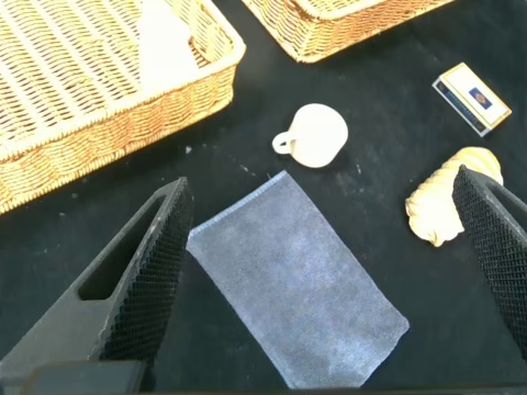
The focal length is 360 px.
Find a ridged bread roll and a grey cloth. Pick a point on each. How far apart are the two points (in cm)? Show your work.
Ridged bread roll: at (430, 210), depth ≈ 35.3 cm
Grey cloth: at (326, 325), depth ≈ 28.7 cm
Offset across the image ≈ 14.3 cm
Depth offset = 35.3 - 28.7 = 6.6 cm
Straight-line distance = √(offset across the image² + depth offset²) = √(14.3² + 6.6²) = 15.7 cm
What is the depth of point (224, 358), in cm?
26.7
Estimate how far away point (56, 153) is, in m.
0.251
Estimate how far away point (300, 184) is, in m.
0.350
